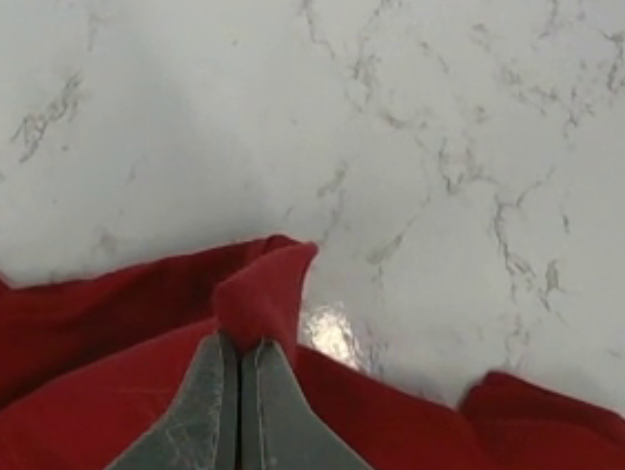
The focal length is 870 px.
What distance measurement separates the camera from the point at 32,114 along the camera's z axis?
0.33 metres

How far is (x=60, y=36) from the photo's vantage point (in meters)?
0.34

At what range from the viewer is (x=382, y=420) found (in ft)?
1.06

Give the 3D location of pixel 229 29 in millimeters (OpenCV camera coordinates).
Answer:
(-33, -81, 342)

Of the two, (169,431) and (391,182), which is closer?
(169,431)

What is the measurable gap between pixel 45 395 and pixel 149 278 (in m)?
0.06

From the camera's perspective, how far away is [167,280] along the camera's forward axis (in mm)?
324

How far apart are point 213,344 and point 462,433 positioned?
8.14 inches

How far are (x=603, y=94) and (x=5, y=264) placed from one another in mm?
246

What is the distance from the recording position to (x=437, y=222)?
1.132 ft

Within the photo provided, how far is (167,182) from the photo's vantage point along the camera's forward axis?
0.34 metres

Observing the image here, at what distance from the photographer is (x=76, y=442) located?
1.009 feet

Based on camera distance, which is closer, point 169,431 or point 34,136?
point 169,431

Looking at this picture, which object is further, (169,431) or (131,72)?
(131,72)

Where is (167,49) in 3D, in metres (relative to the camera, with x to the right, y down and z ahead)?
(-0.058, -0.073, 0.340)

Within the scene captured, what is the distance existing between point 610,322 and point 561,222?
0.04m

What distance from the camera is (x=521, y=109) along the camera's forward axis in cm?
35.0

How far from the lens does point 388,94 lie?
0.35m

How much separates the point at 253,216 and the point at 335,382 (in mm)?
71

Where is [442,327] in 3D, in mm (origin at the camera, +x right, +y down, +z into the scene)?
(50, 36, 343)

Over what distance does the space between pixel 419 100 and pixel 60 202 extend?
0.15m
